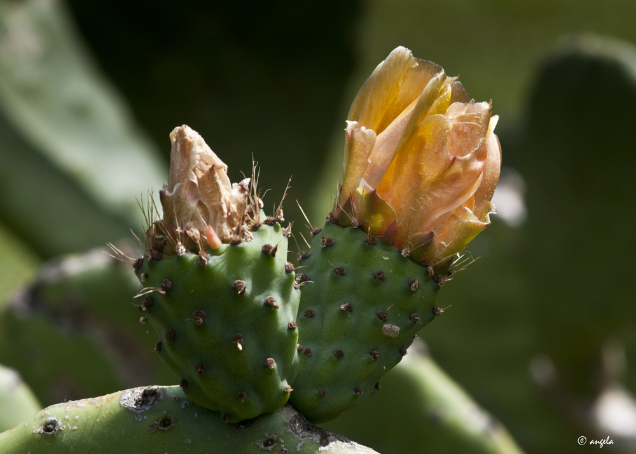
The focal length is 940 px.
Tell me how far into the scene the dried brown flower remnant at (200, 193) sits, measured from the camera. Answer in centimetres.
around 24.3 centimetres
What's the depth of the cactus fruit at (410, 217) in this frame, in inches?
around 10.4 inches
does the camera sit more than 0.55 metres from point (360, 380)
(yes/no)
no
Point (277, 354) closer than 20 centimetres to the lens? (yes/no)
no
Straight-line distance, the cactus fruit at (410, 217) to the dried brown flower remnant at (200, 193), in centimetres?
around 6.0 centimetres
